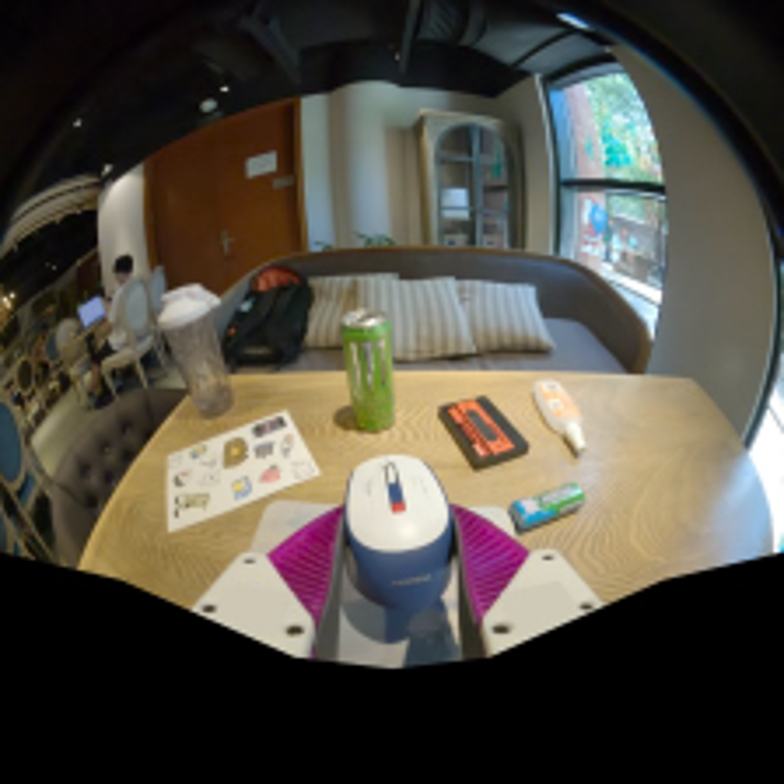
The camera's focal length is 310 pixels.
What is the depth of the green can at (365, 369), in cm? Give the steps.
Actual size ≈ 5.1 cm
Edges: (349, 370), (391, 368)
Apparent size = sqrt((391 - 349)^2 + (370 - 368)^2) = 42 px
Depth = focal length * actual size / apparent size = 310 * 5.1 / 42 = 37.6 cm
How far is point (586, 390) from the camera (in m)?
0.468
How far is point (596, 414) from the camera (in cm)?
41.1
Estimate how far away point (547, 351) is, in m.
1.015
